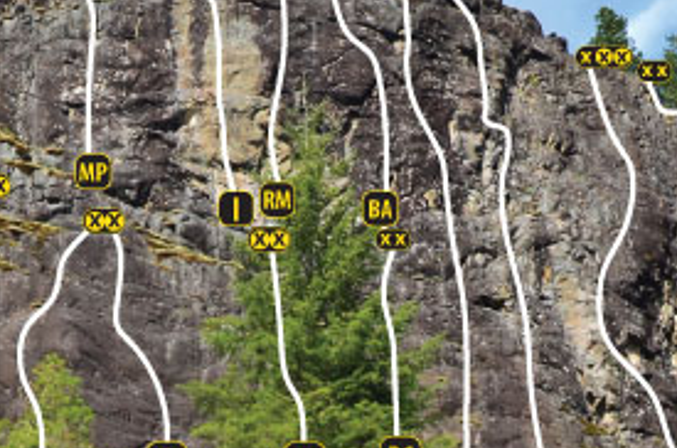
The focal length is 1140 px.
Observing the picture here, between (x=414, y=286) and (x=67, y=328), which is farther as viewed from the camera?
(x=414, y=286)

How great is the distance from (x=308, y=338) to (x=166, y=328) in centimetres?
1994

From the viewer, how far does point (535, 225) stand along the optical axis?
78.9m

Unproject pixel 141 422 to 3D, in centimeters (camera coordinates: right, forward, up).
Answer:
(-908, 5194, -915)

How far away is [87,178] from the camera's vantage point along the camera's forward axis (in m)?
22.5

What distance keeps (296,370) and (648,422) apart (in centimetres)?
3720

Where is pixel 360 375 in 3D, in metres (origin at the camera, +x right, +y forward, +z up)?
(0.72, 38.68, -5.11)

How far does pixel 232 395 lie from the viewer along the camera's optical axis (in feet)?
133

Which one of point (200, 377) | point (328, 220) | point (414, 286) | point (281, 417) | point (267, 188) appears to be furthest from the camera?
point (414, 286)

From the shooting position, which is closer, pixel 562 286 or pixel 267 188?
pixel 267 188

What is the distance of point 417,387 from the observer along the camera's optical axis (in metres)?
40.8

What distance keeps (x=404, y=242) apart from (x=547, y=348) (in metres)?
40.6

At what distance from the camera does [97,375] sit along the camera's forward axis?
52126 mm

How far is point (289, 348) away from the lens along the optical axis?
3907 cm

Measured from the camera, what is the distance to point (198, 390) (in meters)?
41.3

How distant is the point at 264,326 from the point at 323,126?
4065 cm

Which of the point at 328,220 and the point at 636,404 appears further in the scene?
the point at 636,404

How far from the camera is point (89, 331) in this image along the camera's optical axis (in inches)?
2123

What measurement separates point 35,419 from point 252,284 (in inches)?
682

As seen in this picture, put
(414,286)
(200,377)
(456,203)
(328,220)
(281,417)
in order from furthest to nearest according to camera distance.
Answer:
1. (456,203)
2. (414,286)
3. (200,377)
4. (328,220)
5. (281,417)

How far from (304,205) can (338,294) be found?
366cm

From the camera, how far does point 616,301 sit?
257 feet

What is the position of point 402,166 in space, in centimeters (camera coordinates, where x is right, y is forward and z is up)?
(439, 8069, 403)
